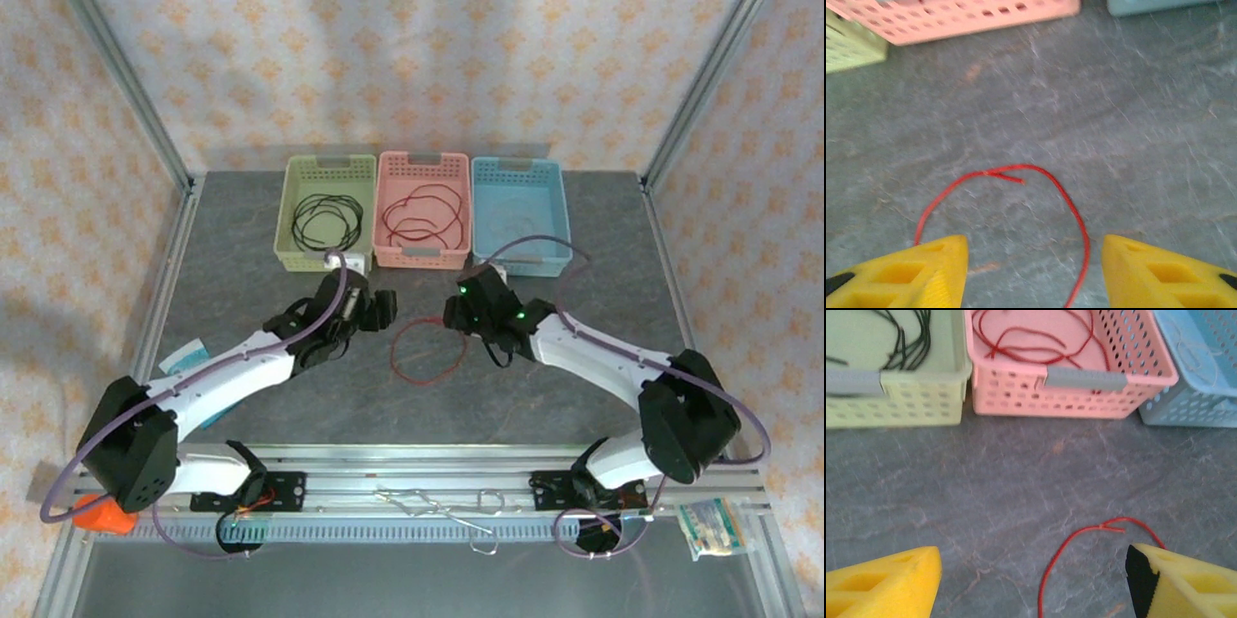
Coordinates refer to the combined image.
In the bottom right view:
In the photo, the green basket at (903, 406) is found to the left of the gripper.
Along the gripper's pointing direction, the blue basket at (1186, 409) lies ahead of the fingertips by 22.8 centimetres.
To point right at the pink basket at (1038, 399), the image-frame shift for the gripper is up.
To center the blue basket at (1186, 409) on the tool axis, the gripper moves 18.1 centimetres right and 0.1 centimetres up.
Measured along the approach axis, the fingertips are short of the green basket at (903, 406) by 14.9 centimetres.
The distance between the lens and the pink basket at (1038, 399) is 26.0 centimetres.
